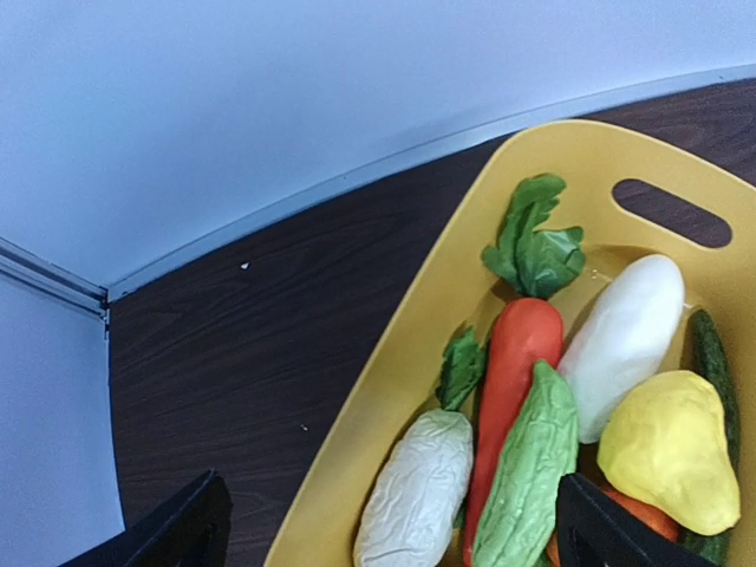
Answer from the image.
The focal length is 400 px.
### With the picture turned half a revolution, where would the bumpy green cucumber @ (539, 454) lie relative to the gripper, left or right?
Left.

### If the camera turned away from the white radish @ (620, 347) by mistake, from which edge of the view would the white radish @ (620, 347) leave, left or right?
Right.

